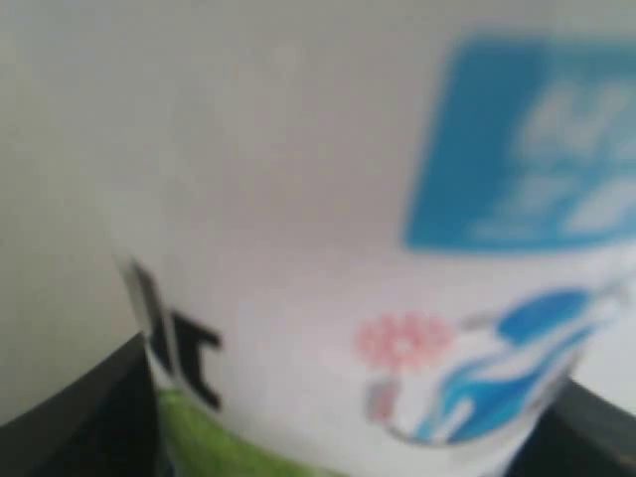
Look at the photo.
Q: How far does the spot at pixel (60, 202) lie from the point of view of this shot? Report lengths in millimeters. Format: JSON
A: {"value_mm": 180}
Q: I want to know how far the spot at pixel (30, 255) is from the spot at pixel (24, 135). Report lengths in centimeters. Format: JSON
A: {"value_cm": 6.4}
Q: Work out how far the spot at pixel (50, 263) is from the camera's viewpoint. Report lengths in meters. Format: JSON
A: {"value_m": 0.161}
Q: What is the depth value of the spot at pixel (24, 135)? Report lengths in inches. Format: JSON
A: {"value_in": 7.9}
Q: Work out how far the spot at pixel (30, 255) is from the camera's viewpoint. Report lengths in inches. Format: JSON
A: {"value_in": 6.4}
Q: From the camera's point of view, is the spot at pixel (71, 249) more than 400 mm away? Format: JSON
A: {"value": false}
